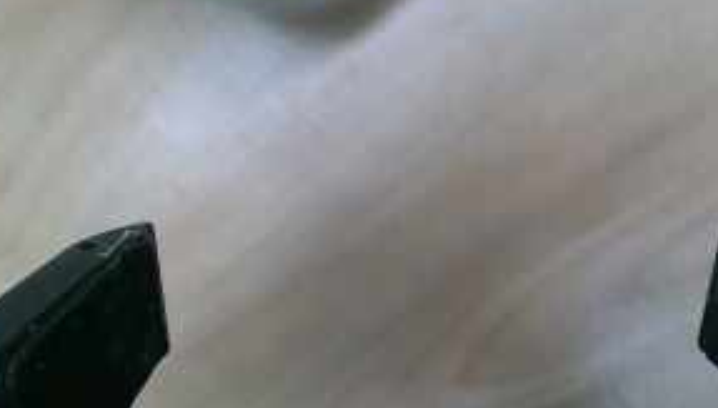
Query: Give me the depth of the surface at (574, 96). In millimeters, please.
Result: Close to 120 mm.
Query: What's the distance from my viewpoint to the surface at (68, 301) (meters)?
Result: Close to 0.067 m.
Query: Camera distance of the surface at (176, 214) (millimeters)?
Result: The camera is 139 mm from the surface at (176, 214).
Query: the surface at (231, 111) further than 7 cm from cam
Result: Yes.
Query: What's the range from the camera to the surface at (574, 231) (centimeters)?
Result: 12.5 cm or so.
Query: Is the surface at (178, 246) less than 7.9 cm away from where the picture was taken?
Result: No.
